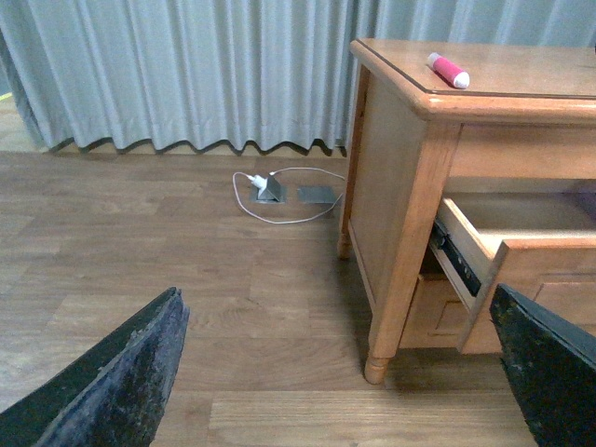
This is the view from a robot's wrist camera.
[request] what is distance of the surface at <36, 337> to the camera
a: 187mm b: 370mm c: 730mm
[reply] c
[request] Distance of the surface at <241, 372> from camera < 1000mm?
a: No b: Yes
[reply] b
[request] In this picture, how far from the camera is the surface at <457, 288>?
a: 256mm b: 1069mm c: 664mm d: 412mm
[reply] d
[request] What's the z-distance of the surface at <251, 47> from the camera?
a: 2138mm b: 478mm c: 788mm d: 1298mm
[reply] d
